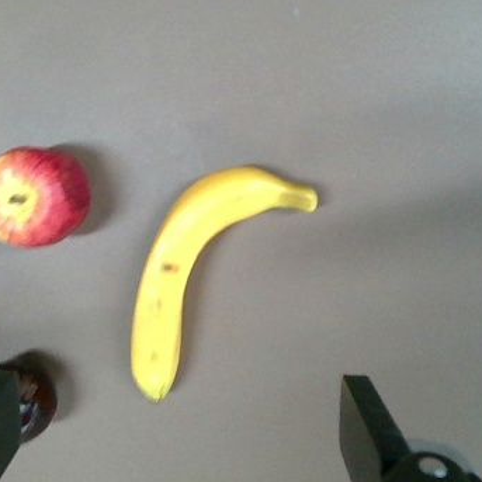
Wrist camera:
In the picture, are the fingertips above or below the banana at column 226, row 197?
Below.

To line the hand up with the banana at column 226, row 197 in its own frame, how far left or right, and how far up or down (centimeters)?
right by 1.9 and up by 4.4

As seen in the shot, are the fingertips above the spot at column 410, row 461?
Yep.

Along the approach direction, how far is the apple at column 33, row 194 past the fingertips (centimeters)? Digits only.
19.1

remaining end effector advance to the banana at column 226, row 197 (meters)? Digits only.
0.207

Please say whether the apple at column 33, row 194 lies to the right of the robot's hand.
Nope.

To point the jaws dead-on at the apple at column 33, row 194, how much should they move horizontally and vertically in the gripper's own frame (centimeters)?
left by 10.7 and up by 4.7

